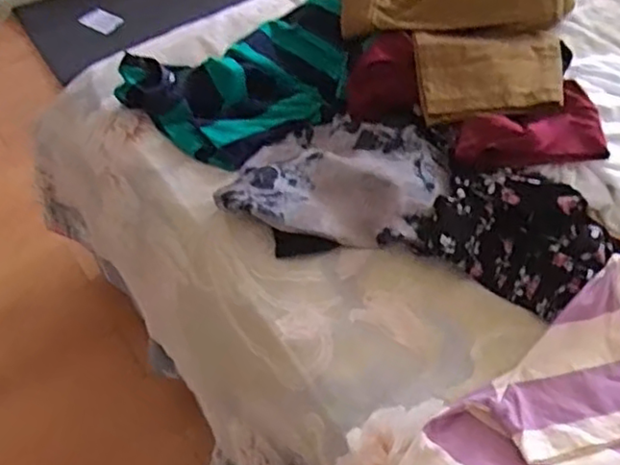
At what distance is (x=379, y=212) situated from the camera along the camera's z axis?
28.41 inches

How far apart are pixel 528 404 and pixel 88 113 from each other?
699mm

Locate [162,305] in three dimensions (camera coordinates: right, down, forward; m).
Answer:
(-0.185, 0.091, 0.849)

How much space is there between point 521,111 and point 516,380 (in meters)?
0.318

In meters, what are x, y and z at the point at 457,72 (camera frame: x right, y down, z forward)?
(0.176, -0.192, 0.795)

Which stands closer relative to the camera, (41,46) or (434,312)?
(434,312)

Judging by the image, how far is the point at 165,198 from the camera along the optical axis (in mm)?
821

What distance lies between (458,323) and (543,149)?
8.23 inches

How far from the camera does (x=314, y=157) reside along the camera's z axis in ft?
2.593

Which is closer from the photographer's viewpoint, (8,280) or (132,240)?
(132,240)

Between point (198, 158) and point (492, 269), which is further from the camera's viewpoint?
point (198, 158)

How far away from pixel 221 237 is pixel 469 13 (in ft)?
1.420

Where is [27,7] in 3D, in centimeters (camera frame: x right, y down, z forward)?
(-90.4, -72.2, 216.2)

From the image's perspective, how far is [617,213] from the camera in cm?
68.3

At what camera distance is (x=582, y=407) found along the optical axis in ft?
1.900

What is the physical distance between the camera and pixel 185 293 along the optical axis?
0.773m

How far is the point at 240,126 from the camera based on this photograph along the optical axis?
34.16 inches

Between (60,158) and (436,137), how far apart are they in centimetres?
56.1

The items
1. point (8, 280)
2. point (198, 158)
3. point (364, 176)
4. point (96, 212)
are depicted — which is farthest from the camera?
point (8, 280)

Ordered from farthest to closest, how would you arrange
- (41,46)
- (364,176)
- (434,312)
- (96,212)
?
(41,46), (96,212), (364,176), (434,312)

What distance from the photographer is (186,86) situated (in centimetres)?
90.8

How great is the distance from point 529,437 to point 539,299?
145 mm

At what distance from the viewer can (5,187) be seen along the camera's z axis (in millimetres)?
1538
